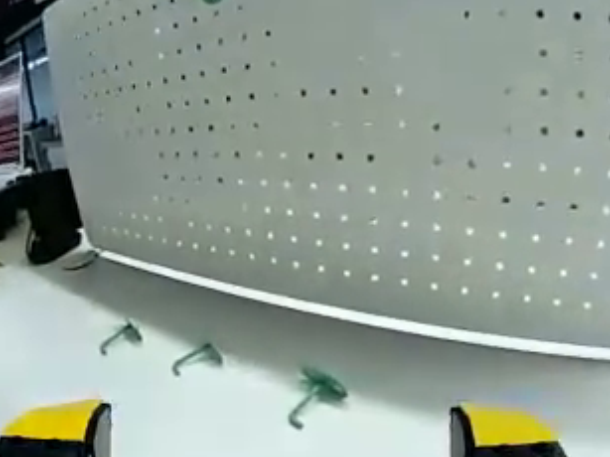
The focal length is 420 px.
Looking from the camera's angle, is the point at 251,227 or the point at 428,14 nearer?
the point at 428,14

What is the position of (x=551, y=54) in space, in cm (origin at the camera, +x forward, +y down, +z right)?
(22.1, -10.9, 16.2)

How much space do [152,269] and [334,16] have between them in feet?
1.267

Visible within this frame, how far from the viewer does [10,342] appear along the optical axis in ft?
1.213

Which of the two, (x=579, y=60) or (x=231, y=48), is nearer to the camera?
(x=579, y=60)

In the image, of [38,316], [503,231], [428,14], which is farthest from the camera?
[38,316]

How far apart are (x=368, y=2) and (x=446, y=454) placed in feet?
1.011

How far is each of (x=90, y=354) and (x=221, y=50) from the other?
310 millimetres

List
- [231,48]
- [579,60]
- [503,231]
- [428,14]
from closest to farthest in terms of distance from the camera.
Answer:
[579,60], [428,14], [503,231], [231,48]

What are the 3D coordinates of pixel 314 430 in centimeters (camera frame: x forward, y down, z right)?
(26.6, 13.8, 0.9)

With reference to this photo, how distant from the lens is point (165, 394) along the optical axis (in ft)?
1.001

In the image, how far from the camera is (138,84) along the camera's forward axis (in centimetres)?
40.2

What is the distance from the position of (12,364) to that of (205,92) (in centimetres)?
33.5

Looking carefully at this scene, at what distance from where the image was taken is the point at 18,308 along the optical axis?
1.432ft

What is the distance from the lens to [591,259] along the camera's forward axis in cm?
25.7

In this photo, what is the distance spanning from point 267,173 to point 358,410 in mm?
211

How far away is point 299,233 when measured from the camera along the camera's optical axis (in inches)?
14.77

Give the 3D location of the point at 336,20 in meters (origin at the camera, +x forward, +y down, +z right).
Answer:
(0.282, -0.152, 0.026)

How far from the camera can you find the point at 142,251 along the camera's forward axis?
20.08 inches

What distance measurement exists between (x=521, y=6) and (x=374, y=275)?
0.787ft

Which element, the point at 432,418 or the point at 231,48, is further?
the point at 231,48

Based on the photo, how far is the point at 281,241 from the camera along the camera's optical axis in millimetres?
389

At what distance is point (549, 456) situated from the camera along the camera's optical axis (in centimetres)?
7.2
